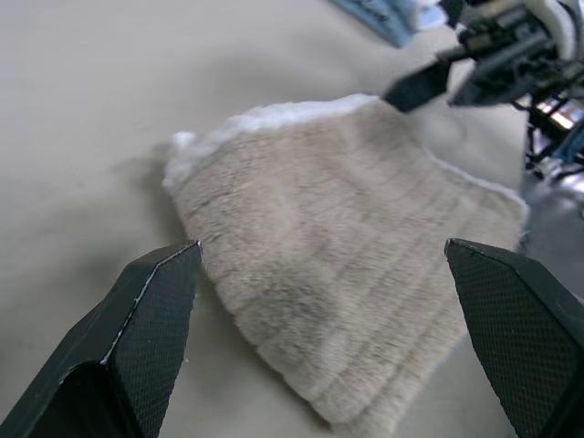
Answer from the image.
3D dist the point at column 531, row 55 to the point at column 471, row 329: 9 in
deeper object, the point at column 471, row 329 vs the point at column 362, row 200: the point at column 362, row 200
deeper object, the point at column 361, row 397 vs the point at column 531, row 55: the point at column 531, row 55
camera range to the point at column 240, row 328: 5 in
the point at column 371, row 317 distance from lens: 6 in
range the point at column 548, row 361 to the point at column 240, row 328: 3 in
